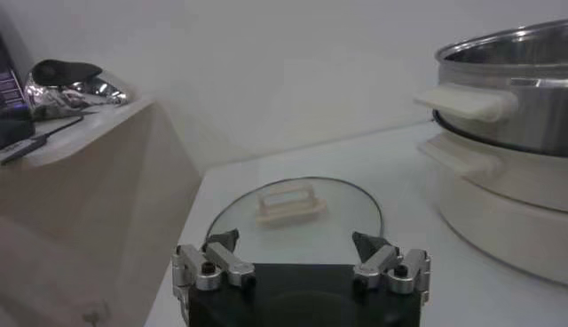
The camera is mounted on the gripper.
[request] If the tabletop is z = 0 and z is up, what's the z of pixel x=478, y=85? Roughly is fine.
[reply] Roughly 21 centimetres.
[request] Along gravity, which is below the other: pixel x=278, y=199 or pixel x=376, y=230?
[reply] Pixel x=376, y=230.
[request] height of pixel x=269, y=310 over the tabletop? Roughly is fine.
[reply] Roughly 20 centimetres.
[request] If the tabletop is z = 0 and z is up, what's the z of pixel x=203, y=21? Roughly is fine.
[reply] Roughly 32 centimetres.
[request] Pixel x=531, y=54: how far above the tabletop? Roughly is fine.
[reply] Roughly 19 centimetres.
